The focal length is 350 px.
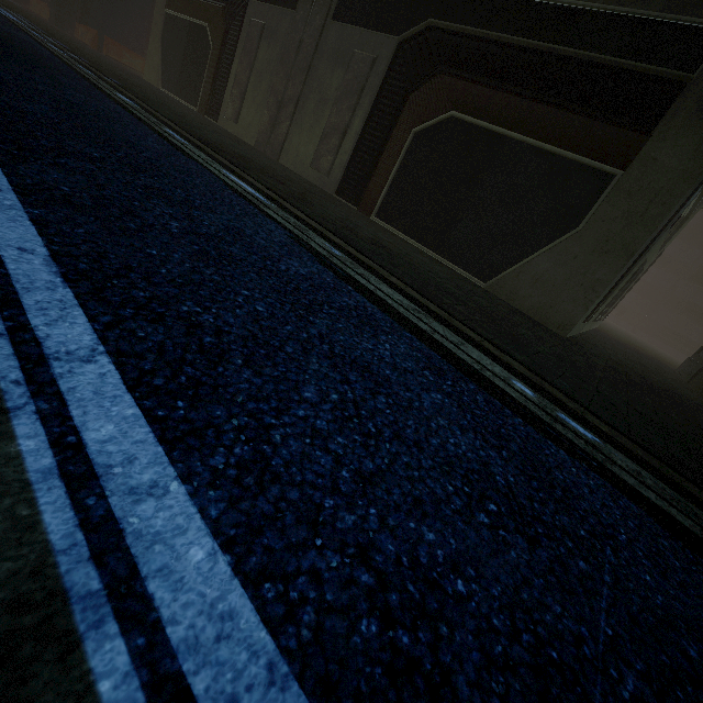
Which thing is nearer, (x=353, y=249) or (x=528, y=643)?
(x=528, y=643)

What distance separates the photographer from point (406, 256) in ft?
23.7

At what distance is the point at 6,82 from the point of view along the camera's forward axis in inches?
167

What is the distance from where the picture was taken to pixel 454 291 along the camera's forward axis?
616 cm

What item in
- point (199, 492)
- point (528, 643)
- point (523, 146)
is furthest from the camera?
point (523, 146)

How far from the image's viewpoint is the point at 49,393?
1.10 meters

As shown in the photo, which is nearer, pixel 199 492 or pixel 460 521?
pixel 199 492

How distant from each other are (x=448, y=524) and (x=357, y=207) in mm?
10865

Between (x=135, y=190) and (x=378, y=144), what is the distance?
9.09m

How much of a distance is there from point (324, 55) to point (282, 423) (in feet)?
45.6

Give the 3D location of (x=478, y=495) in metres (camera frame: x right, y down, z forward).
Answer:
(0.60, 0.68, 1.66)

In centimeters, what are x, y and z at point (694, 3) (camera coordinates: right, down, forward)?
(608, -616, 623)

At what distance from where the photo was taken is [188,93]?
16.3m

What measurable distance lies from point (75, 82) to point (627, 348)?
18.8m

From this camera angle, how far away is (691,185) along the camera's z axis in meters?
6.42

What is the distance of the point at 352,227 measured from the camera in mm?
7051

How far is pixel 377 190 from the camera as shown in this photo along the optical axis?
34.3 ft

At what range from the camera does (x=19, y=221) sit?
72.5 inches

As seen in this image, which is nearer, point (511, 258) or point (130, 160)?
point (130, 160)

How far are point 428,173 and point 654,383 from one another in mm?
7584

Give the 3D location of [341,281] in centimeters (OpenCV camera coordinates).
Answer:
(-11, -72, 364)

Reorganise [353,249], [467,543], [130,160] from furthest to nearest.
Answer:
[353,249] → [130,160] → [467,543]

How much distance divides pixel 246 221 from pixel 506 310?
5542mm
